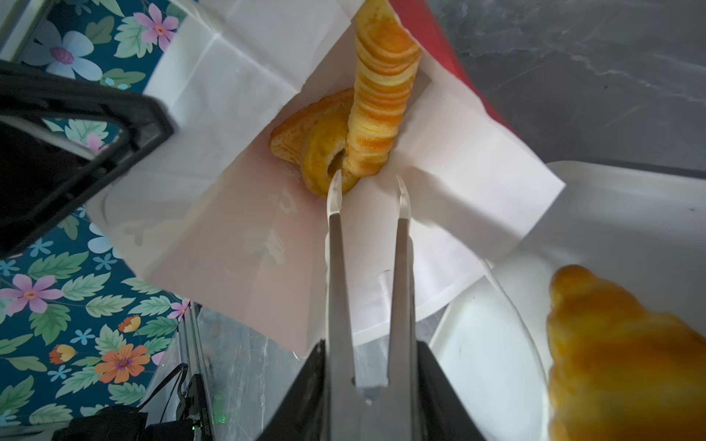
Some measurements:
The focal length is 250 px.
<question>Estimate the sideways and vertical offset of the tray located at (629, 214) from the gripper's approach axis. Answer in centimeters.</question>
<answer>Right by 15.5 cm and up by 2.1 cm</answer>
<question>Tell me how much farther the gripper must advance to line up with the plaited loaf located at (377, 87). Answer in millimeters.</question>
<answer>Around 119 mm</answer>
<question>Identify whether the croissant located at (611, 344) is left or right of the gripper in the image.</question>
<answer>Right</answer>
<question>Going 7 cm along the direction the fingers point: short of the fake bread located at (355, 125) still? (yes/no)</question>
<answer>Yes</answer>
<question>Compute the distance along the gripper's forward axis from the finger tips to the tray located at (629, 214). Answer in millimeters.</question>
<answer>Around 67 mm</answer>
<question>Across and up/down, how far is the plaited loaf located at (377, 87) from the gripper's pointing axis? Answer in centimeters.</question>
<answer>Right by 0.8 cm and up by 8.4 cm</answer>
